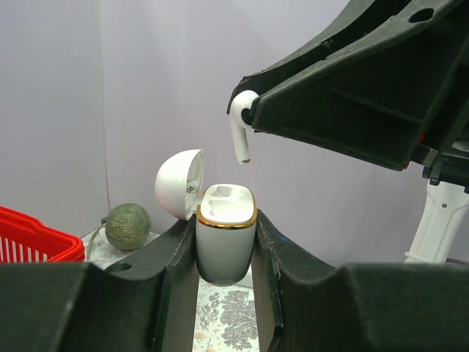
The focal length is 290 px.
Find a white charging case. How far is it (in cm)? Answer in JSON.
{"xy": [225, 209], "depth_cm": 11.5}
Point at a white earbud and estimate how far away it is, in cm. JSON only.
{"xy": [243, 100], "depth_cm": 12.0}
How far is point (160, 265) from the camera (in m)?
0.075
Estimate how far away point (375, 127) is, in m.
0.136
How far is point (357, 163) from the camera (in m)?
0.690
